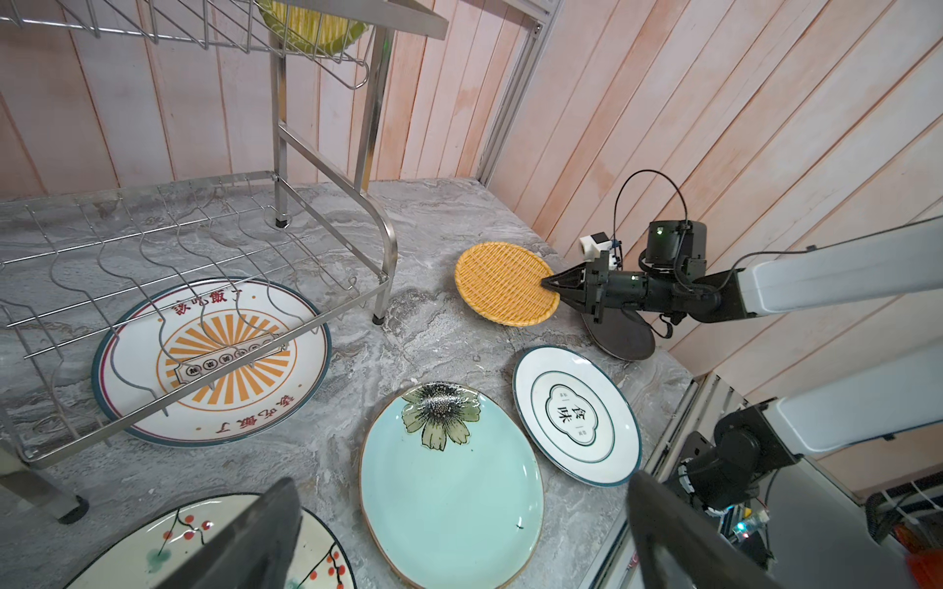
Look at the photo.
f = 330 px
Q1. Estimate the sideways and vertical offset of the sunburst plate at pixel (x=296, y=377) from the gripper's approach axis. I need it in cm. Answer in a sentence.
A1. It's 18.4 centimetres to the left and 14.7 centimetres down in the gripper's frame.

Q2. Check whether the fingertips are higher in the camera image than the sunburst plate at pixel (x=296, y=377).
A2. No.

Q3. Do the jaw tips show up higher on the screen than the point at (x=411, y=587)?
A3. Yes.

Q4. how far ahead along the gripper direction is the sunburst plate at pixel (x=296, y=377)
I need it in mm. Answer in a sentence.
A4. The forward offset of the sunburst plate at pixel (x=296, y=377) from the gripper's fingertips along the gripper's axis is 229 millimetres.

